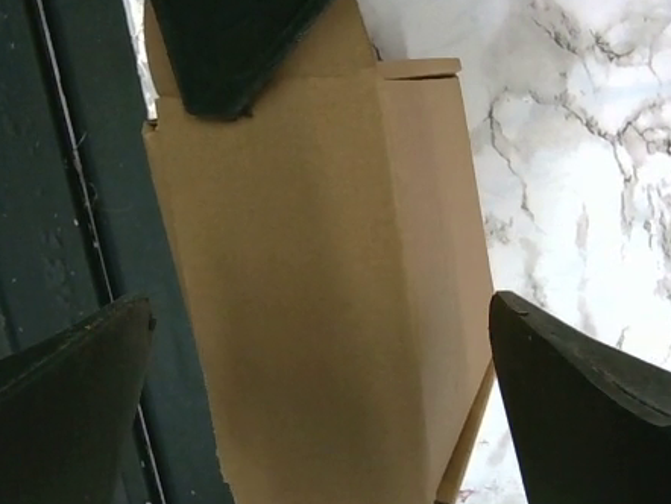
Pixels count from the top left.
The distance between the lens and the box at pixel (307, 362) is 5.8 inches.
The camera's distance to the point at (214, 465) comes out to 11.2 inches.
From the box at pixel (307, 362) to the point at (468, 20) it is 7.0 inches.
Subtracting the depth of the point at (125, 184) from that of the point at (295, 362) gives -4.4 inches.
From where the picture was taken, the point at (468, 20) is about 10.0 inches away.
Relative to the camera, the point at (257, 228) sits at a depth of 5.6 inches.
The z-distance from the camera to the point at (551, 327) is 4.5 inches.
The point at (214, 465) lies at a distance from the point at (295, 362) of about 6.4 inches.
